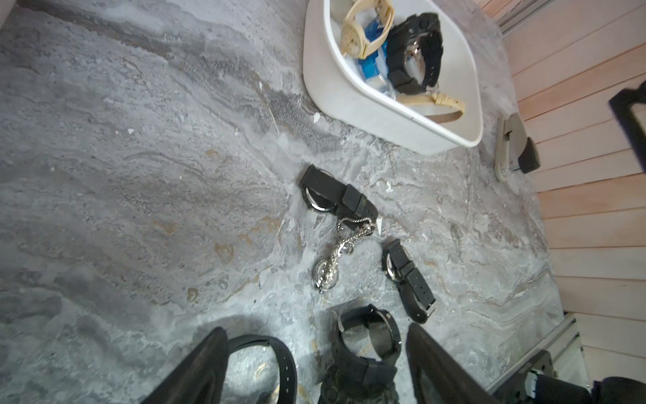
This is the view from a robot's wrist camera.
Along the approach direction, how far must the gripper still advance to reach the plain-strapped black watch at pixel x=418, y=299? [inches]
~4.4 in
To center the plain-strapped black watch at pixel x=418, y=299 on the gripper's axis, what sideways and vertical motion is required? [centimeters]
10.8 cm right, 10.3 cm down
